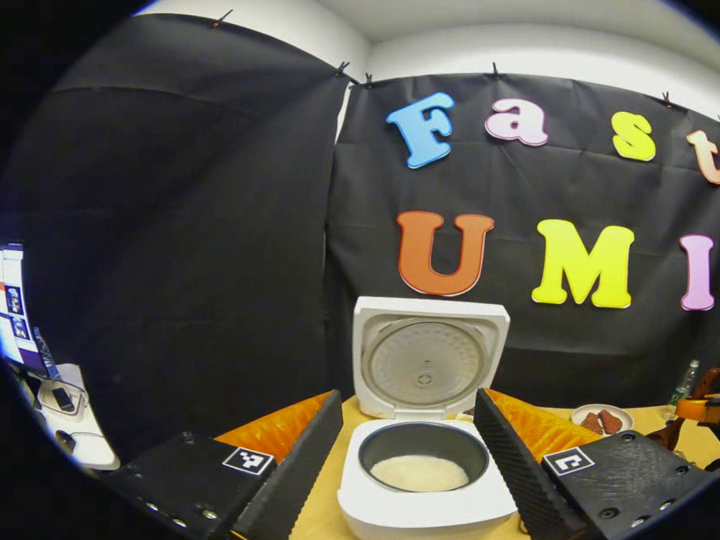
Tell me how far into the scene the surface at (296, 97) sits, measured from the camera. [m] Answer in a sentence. The z-distance from the camera to the surface at (296, 97) is 0.78 metres.
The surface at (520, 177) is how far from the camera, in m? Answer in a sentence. The estimated depth of the surface at (520, 177) from the camera is 0.73 metres.
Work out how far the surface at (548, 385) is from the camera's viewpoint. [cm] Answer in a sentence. The camera sees the surface at (548, 385) at a depth of 64 centimetres.
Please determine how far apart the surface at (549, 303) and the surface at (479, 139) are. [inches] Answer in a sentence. The distance separating the surface at (549, 303) and the surface at (479, 139) is roughly 25 inches.
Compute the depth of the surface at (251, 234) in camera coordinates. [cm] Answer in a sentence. The camera is separated from the surface at (251, 234) by 77 centimetres.
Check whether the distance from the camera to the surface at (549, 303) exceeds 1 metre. No.
